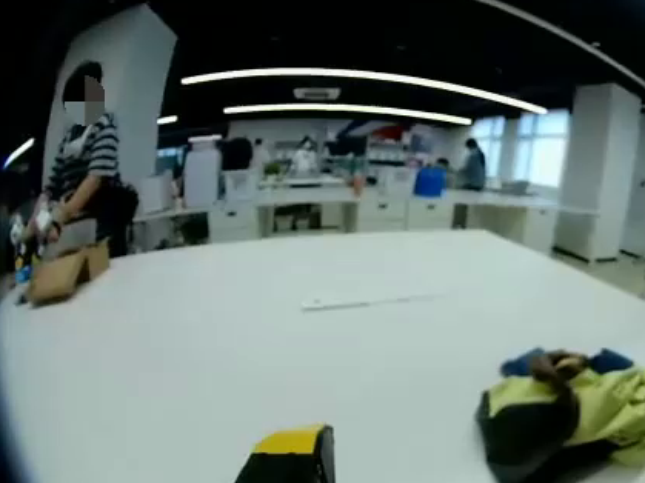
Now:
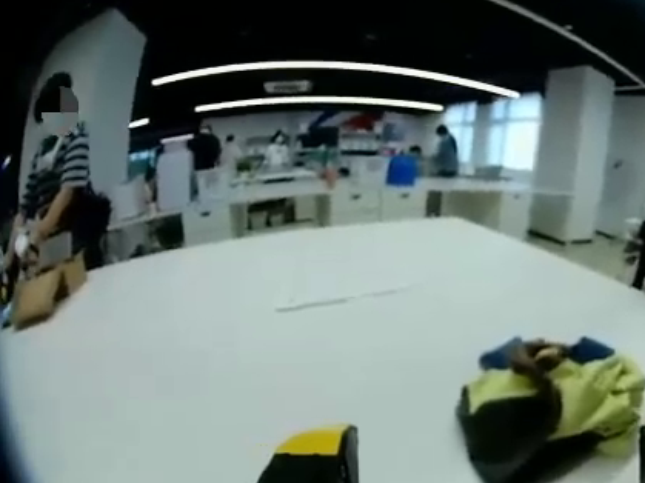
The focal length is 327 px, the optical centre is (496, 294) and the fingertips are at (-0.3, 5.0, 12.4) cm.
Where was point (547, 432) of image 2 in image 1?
[563, 438]
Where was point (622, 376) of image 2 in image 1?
[641, 387]
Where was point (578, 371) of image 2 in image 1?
[597, 381]
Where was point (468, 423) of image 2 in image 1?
[487, 426]
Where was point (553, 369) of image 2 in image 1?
[573, 378]
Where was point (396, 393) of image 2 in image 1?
[414, 395]
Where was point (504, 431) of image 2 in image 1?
[521, 435]
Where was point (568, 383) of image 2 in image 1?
[587, 392]
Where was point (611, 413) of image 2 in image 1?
[628, 422]
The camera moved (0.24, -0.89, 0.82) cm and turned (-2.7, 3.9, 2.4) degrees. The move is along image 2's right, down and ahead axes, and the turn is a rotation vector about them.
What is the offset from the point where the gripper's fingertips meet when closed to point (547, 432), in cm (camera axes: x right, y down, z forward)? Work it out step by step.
Match in image 1: (563, 438)
Lens distortion: too large to triangulate
Estimated depth ≈ 26.8 cm
Right of the camera ≈ 4.5 cm
Down from the camera ≈ 12.1 cm
Offset = (right, down, depth) − fingertips = (4.5, 12.1, 26.8) − (-0.3, 5.0, 12.4) = (4.8, 7.1, 14.4) cm
Between the fingers? no
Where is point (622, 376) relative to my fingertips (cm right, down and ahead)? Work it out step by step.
Match in image 1: (641, 387)
Lens distortion: too large to triangulate
Estimated depth ≈ 31.1 cm
Right of the camera ≈ 12.9 cm
Down from the camera ≈ 8.4 cm
Offset = (right, down, depth) − fingertips = (12.9, 8.4, 31.1) − (-0.3, 5.0, 12.4) = (13.2, 3.4, 18.7) cm
Between the fingers? no
